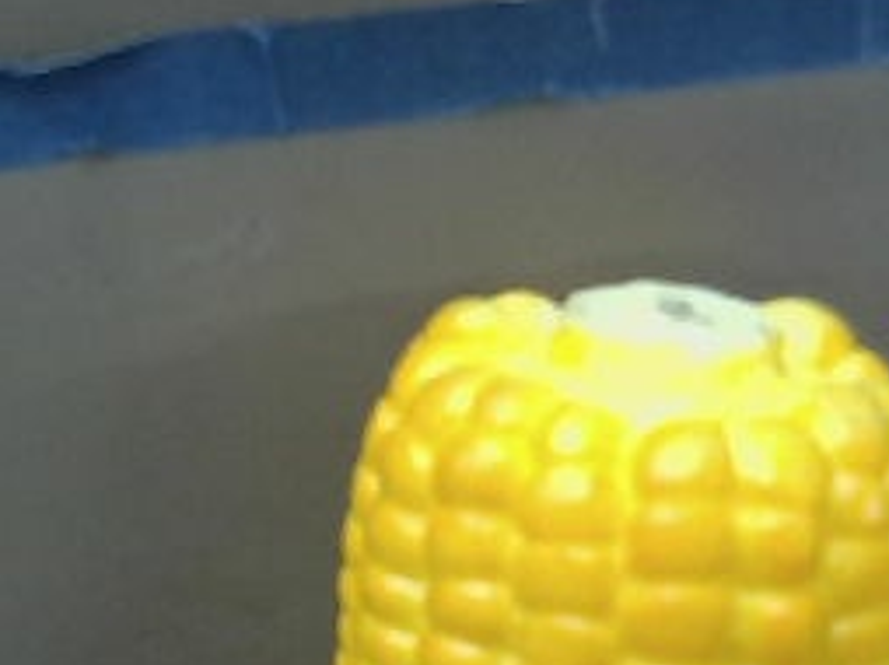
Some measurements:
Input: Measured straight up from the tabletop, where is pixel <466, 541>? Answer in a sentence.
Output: Its height is 3.2cm.
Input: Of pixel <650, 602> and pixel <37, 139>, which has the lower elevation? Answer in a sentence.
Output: It's pixel <37, 139>.
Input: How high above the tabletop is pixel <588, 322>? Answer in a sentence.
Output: It's 2.2cm up.
